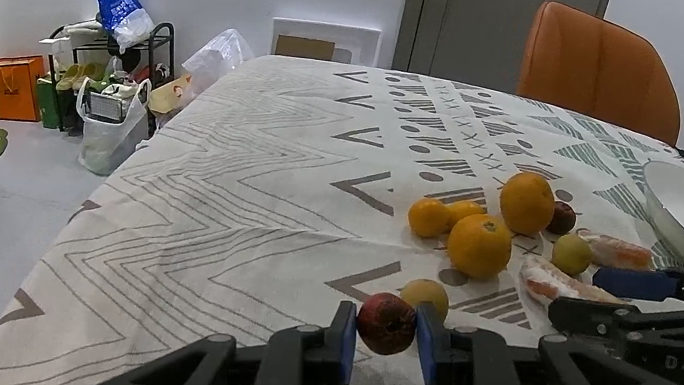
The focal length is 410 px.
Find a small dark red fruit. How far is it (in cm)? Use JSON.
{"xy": [385, 322], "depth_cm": 13.4}
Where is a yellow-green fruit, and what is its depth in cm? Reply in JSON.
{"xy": [570, 255], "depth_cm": 24.8}
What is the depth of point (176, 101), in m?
1.452
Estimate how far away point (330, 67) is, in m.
0.491
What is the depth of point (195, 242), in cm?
21.1
